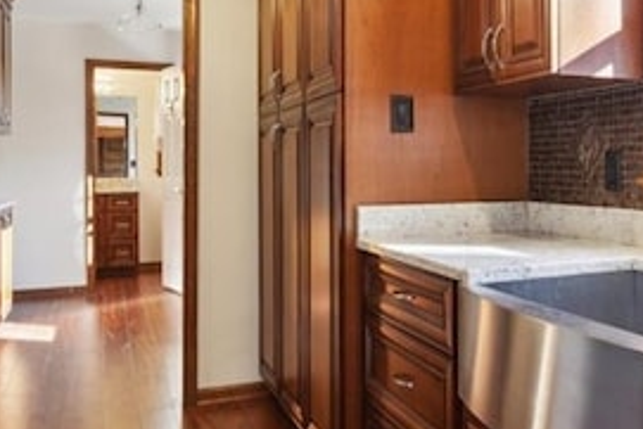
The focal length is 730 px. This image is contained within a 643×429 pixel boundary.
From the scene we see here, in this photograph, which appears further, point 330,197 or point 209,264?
point 209,264

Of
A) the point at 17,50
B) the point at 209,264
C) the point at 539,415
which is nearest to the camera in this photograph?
the point at 539,415

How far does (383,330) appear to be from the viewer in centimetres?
221

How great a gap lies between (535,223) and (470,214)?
0.80 feet

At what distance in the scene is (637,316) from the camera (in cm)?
179

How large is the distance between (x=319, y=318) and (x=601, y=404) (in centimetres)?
157

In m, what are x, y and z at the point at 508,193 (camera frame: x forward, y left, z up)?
(2.57, -0.68, 0.08)

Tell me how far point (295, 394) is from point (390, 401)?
3.05 feet

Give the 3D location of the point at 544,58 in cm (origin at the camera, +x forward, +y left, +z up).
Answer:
(192, -61, 43)

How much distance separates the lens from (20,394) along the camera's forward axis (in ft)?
13.3

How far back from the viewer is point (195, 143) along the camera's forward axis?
3.74m

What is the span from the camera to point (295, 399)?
3043mm

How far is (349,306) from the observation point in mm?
2386

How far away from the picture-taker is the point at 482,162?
253 cm

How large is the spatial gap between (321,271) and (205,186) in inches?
52.8

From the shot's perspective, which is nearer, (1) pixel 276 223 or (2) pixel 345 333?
(2) pixel 345 333

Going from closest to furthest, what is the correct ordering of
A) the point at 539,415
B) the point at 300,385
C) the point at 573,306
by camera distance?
the point at 539,415 → the point at 573,306 → the point at 300,385

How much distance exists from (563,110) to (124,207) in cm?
624

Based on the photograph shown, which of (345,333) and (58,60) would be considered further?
(58,60)

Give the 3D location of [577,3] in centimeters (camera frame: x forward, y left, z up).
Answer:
(190, -71, 59)

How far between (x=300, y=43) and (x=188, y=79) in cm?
100

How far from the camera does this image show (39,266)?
6.98m

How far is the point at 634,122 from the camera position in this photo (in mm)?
2049
